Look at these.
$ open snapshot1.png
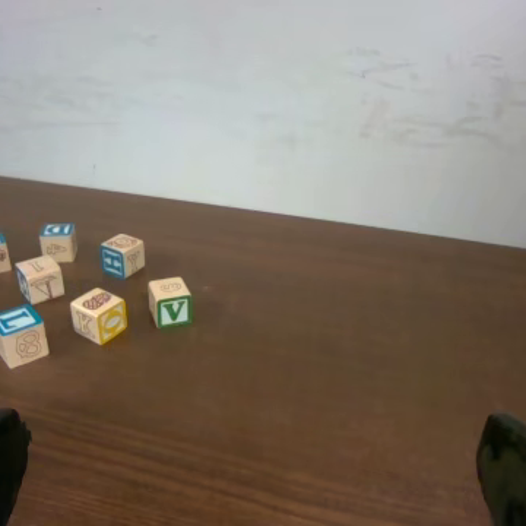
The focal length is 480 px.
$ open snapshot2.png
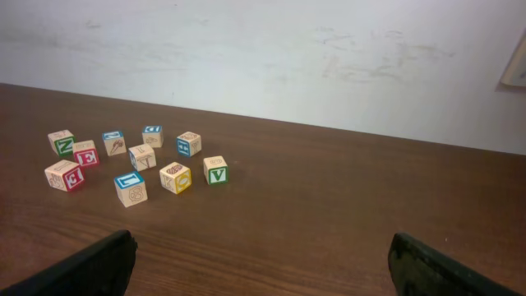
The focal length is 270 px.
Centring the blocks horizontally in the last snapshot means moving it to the right.
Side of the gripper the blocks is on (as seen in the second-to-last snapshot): left
